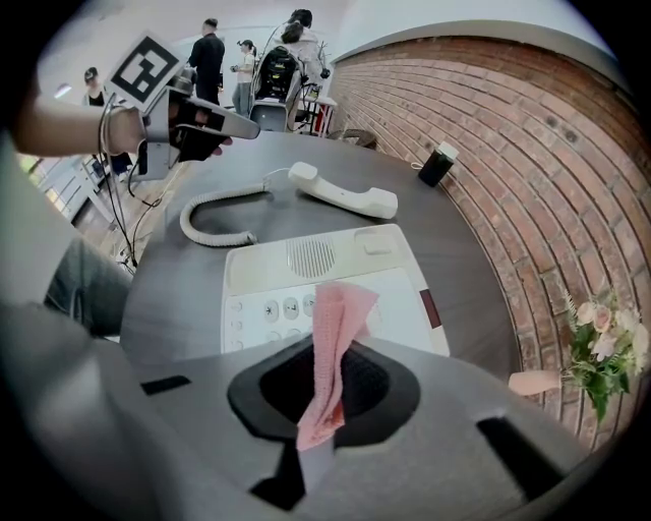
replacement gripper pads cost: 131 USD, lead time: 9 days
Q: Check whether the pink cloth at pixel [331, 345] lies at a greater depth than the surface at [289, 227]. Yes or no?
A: No.
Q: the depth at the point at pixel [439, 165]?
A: Looking through the camera, the point at pixel [439, 165] is about 15.7 in away.
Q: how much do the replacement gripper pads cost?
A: The replacement gripper pads cost 131 USD.
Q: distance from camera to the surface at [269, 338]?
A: The z-distance from the camera to the surface at [269, 338] is 4.7 in.
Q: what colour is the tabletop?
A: Dark grey
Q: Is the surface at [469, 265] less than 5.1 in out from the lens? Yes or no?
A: No.
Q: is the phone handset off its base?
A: Yes, it's off the base.
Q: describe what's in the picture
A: A gripper holds a pink cloth over a white desk phone on a dark table, with a brick wall and flowers on the right and people in the background.
